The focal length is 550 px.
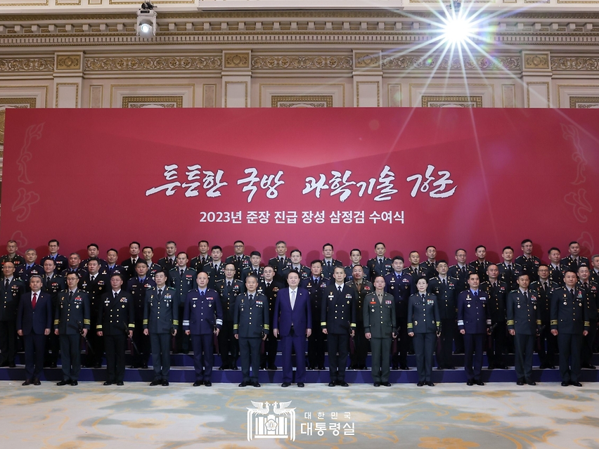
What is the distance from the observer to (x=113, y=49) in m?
9.12

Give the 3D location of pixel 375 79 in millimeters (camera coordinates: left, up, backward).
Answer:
(-1241, 2379, -8967)

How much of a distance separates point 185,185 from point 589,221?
19.0 feet

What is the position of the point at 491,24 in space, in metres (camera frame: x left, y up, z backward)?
(-3.13, 3.27, -8.89)

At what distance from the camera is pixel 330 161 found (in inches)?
312

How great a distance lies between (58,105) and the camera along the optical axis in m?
8.99

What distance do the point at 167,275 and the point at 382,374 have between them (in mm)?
2954

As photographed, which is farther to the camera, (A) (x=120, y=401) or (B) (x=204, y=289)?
(B) (x=204, y=289)

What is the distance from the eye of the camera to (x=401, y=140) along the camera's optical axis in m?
7.92

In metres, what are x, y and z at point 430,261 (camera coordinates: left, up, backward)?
(-1.79, -0.51, -7.44)

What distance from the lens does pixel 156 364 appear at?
626 centimetres

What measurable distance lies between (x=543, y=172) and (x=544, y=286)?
1.90m

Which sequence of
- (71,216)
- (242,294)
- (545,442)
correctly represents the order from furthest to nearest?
1. (71,216)
2. (242,294)
3. (545,442)

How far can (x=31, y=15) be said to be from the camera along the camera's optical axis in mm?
8826

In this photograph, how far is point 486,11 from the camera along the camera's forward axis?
879 centimetres

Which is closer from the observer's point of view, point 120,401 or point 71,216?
point 120,401

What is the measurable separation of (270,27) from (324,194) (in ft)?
10.3

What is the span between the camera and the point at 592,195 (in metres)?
7.82

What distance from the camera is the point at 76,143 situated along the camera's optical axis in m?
7.94

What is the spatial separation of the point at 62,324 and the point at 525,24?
8.23 m

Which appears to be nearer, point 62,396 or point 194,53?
point 62,396

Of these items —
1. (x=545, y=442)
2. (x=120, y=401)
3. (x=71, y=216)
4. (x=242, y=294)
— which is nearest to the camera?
(x=545, y=442)

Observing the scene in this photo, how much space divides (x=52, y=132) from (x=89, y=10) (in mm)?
2271
